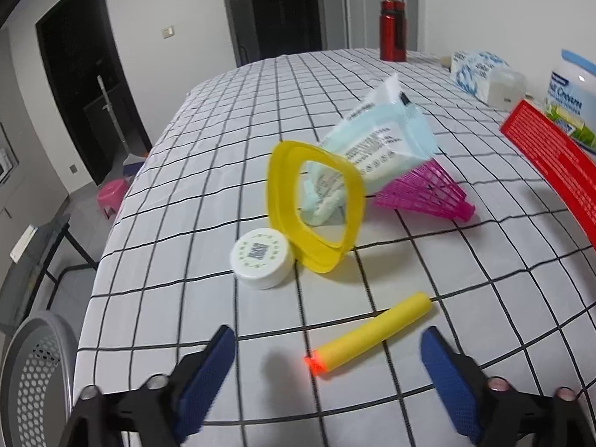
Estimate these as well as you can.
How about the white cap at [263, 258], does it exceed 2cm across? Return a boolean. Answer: true
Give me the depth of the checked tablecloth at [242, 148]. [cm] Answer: 26.7cm
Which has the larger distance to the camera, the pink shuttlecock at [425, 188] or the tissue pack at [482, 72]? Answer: the tissue pack
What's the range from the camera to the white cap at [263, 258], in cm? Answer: 15.3cm
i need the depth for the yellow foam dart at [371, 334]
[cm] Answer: 12.3cm
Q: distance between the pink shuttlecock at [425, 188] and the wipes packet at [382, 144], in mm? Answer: 61mm
